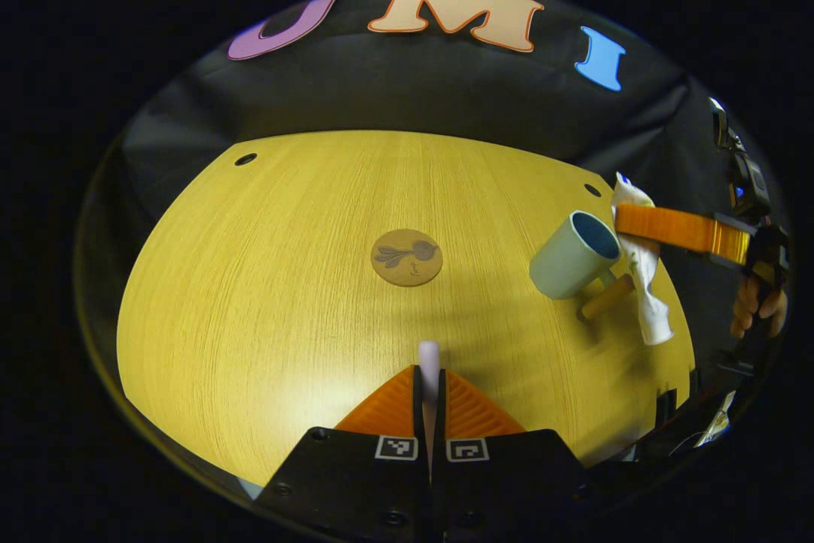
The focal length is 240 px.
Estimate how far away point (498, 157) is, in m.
0.452
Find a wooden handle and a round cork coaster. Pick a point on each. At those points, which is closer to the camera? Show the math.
Wooden handle: pixel (595, 306), depth ~ 21.7 cm
Round cork coaster: pixel (405, 255), depth ~ 26.6 cm
Comparison: 21.7 < 26.6
Answer: wooden handle
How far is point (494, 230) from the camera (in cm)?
31.8
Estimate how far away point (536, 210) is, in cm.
36.6
